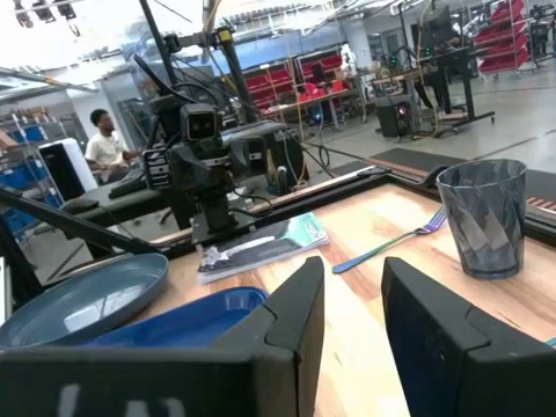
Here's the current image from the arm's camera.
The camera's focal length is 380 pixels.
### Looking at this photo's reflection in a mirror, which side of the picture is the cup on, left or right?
left

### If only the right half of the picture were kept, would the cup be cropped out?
no

